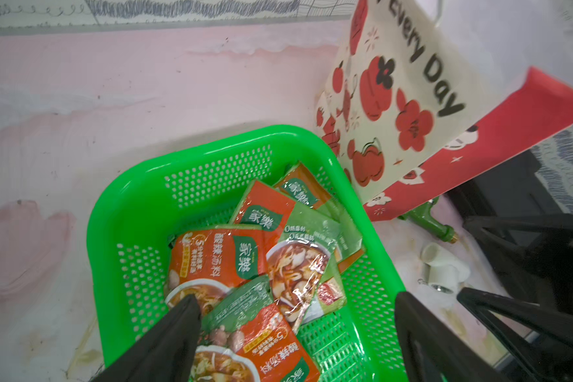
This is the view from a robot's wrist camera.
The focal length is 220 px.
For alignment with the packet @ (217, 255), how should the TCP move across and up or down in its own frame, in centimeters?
left by 8.9, then down by 9.2
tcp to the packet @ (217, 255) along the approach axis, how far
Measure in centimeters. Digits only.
12.1
